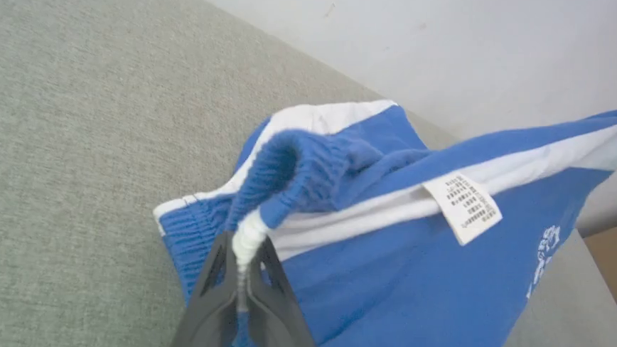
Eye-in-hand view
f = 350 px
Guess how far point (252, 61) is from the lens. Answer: 28.7 cm.
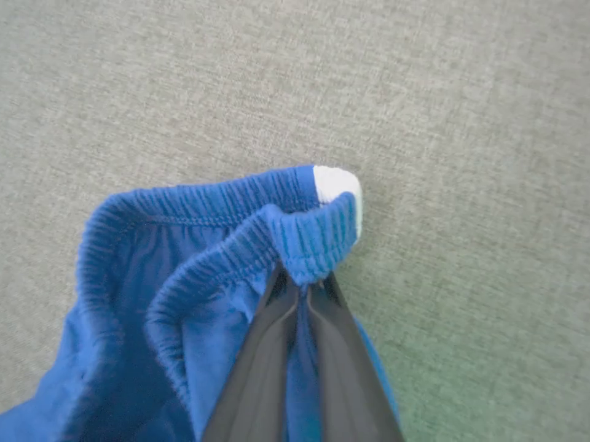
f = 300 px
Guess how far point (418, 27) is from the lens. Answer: 10.6 cm.
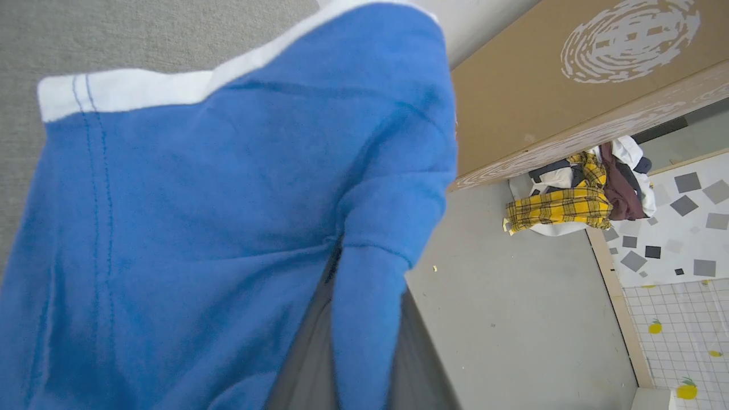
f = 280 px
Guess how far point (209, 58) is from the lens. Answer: 18.7 cm.
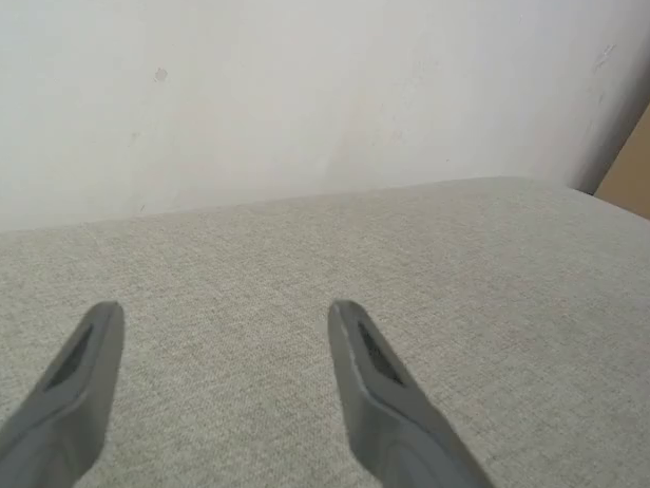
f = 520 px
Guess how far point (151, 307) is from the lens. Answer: 19.2 cm.
